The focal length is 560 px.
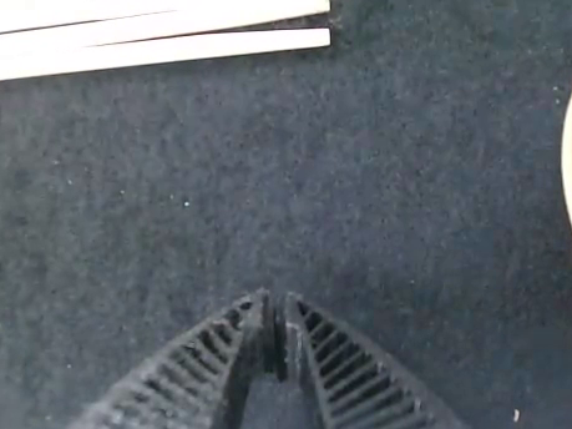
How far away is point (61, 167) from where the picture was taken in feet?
0.499

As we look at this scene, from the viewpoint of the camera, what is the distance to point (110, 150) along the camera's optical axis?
151mm

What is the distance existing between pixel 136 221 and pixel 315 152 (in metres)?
0.050

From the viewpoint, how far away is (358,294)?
14.0 cm

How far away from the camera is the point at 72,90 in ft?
0.505

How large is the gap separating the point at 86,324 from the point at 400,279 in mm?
76

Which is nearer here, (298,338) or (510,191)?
(298,338)

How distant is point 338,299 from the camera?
0.140 m

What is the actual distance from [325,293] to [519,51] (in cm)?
7.8

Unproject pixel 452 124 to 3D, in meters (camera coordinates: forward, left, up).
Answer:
(0.142, -0.042, 0.023)

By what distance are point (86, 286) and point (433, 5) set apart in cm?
11.5

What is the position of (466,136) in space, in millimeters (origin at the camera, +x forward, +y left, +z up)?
(141, -46, 20)

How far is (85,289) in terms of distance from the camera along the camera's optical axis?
0.480ft

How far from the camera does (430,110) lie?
0.143m

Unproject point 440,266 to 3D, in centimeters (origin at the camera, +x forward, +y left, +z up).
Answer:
(13.8, -3.8, -1.3)

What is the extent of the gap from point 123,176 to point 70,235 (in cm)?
2.1

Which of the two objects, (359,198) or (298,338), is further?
(359,198)

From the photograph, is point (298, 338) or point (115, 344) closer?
point (298, 338)

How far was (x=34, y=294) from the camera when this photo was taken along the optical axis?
149 mm

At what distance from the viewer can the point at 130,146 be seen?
0.150 meters

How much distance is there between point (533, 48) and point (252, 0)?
7.3 cm
